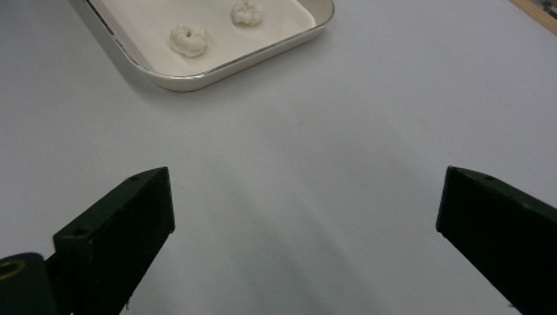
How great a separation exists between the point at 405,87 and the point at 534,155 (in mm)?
103

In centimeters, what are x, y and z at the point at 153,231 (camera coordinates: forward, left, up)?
(8.0, 3.5, -2.1)

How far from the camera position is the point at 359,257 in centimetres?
14.2

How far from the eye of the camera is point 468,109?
21.2cm

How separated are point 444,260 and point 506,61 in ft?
0.69

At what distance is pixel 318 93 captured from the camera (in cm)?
18.9

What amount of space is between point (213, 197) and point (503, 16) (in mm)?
346

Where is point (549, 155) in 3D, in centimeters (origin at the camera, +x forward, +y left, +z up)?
(20.7, -19.8, 0.1)

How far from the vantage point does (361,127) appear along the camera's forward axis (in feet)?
0.60

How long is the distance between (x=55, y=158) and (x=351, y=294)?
0.15 meters

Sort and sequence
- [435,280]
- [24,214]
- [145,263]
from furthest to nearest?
[435,280] > [24,214] > [145,263]

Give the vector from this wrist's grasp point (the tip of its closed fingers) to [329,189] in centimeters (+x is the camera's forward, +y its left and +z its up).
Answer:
(4.5, -1.9, -1.1)

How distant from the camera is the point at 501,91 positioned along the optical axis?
23.1 centimetres

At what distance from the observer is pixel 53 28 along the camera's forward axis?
6.78 inches

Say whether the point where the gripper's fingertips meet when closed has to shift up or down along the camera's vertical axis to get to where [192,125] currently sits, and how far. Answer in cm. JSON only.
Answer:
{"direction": "up", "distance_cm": 2.4}

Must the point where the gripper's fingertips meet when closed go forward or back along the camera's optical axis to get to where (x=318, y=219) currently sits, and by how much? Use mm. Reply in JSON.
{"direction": "forward", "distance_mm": 35}

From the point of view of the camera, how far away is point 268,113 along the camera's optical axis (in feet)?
0.57

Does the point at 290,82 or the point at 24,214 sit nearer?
the point at 24,214

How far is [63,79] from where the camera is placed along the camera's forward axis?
157mm

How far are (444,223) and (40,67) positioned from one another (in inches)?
8.21

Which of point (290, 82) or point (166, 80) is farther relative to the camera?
point (290, 82)

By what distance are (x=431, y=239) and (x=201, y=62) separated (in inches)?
6.68

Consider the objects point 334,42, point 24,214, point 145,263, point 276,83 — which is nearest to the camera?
point 145,263

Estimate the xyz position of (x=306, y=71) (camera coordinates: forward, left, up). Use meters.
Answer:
(0.197, -0.020, 0.059)

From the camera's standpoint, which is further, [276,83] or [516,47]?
[516,47]

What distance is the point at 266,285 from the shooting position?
0.13 m

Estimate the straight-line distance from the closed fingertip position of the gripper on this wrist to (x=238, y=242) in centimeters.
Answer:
4.8
